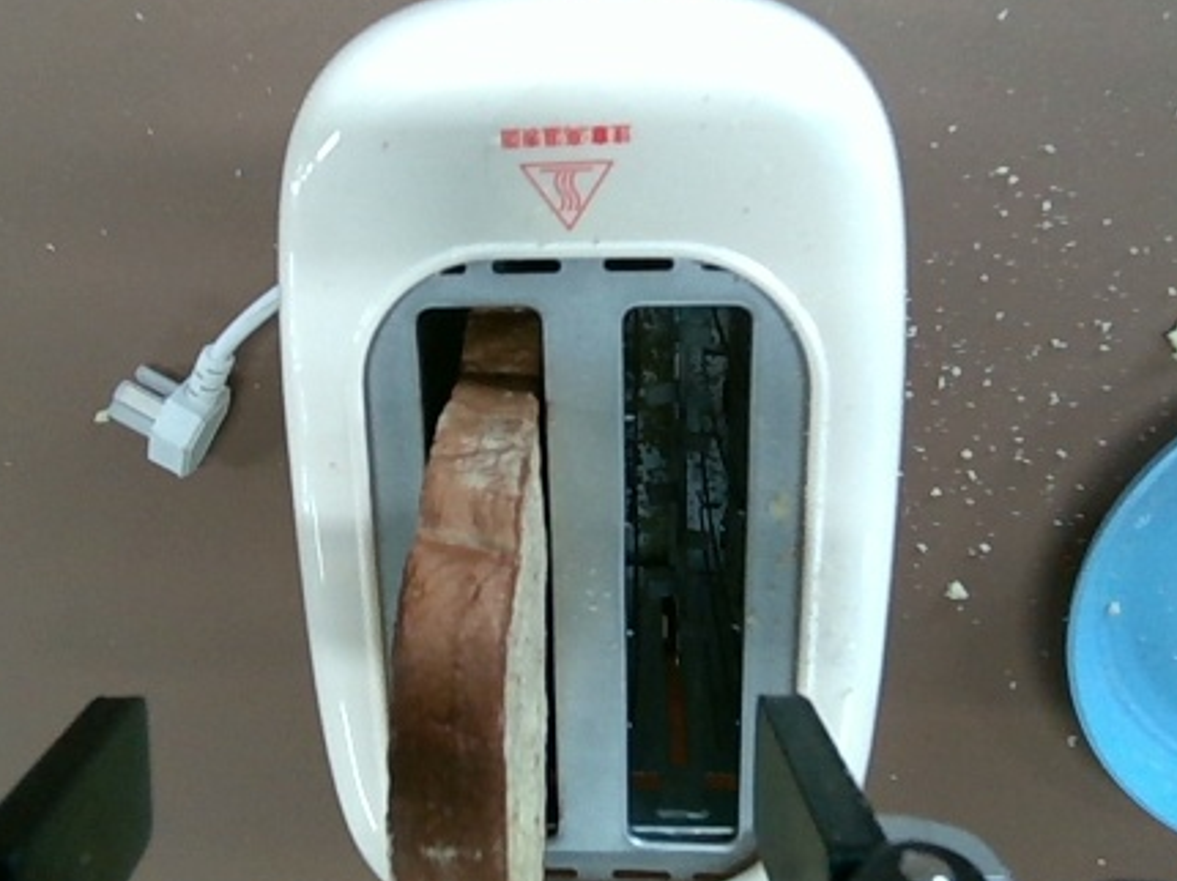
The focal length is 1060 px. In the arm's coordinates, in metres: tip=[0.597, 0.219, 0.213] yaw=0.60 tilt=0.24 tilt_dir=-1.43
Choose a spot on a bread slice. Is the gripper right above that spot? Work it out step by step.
Bread slice: at (469, 679)
Spot straight below the gripper: (454, 721)
Error right in the picture ≈ 0.003 m
Error up in the picture ≈ 0.009 m
Picture right, in the arm's axes = (cos(yaw), sin(yaw)) = (cos(0.60), sin(0.60)) = (0.825, 0.565)
Picture up, in the arm's axes = (-sin(yaw), cos(yaw)) = (-0.565, 0.825)
Move = error right · picture right + error up · picture up = 0.003 · (0.825, 0.565) + 0.009 · (-0.565, 0.825) = (-0.003, 0.009) m
Goal = tip + move = (0.597, 0.219) + (-0.003, 0.009) = (0.594, 0.228) m
Distance to move = √((-0.003)² + 0.009²) = 0.009 m
Lined up (within 0.02 m)? 0.009 < 0.02, so yes
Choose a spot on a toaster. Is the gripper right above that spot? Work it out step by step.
Toaster: at (584, 444)
Spot straight below the gripper: (454, 721)
Error right in the picture ≈ 0.017 m
Error up in the picture ≈ 0.018 m
Picture right, in the arm's axes = (cos(yaw), sin(yaw)) = (cos(0.60), sin(0.60)) = (0.825, 0.565)
Picture up, in the arm's axes = (-sin(yaw), cos(yaw)) = (-0.565, 0.825)
Move = error right · picture right + error up · picture up = 0.017 · (0.825, 0.565) + 0.018 · (-0.565, 0.825) = (0.004, 0.024) m
Goal = tip + move = (0.597, 0.219) + (0.004, 0.024) = (0.601, 0.243) m
Distance to move = √(0.004² + 0.024²) = 0.024 m
Lined up (within 0.02 m)? 0.024 ≥ 0.02, so no
